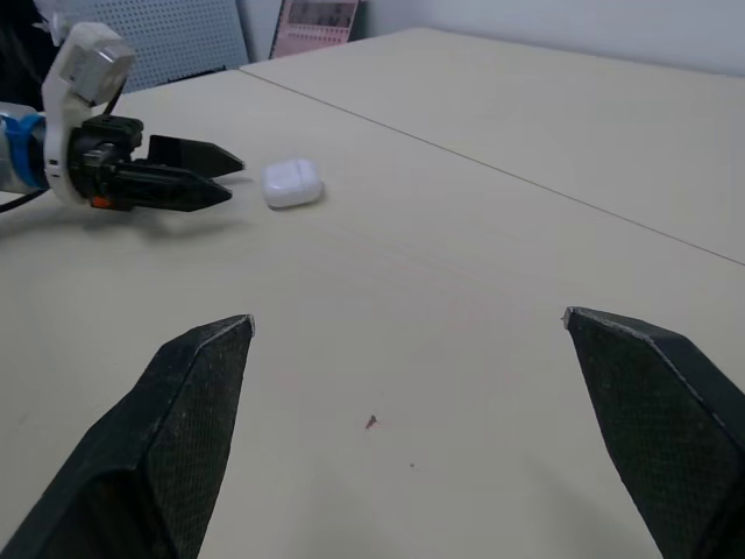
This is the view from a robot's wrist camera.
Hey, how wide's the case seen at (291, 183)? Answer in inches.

1.7 inches

